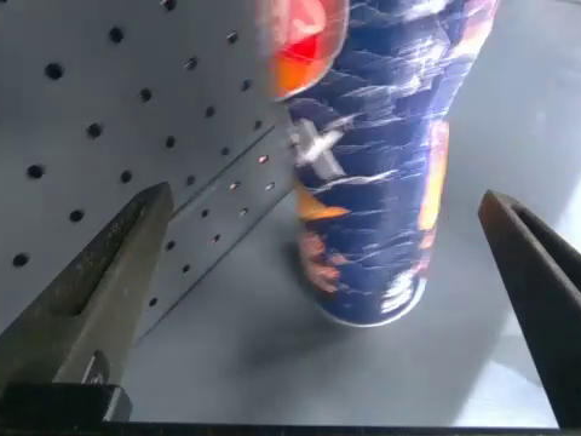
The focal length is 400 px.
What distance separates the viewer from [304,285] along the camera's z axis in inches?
9.09

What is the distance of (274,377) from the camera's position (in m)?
0.198

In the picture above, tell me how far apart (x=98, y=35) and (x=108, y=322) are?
9.8 centimetres

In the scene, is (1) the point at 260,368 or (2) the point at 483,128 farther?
(2) the point at 483,128

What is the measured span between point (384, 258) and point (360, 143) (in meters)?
0.061

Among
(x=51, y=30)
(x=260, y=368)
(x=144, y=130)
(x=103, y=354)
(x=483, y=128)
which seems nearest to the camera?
(x=103, y=354)

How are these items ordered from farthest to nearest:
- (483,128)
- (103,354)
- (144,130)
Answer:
(483,128)
(144,130)
(103,354)

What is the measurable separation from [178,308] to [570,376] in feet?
0.613

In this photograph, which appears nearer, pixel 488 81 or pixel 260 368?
pixel 260 368

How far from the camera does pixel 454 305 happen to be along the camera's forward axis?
0.710 feet

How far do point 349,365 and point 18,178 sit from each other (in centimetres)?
16.4

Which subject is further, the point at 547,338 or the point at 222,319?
the point at 222,319

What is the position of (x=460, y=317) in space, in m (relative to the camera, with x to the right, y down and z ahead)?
(0.091, 0.054, 0.211)

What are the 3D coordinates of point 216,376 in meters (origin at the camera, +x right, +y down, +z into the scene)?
(-0.038, 0.080, 0.200)

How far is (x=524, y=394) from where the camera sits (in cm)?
18.3

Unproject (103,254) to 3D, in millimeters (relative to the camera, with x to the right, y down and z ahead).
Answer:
(-45, 9, 95)

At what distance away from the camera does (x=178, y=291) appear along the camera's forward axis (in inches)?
8.63

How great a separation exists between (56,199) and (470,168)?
258mm

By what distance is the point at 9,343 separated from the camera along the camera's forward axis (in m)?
0.073

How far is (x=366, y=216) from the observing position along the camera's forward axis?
0.150 meters

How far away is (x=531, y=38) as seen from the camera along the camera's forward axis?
39.6 cm

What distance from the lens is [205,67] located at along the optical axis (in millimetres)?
169

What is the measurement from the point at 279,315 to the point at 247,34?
14.3cm
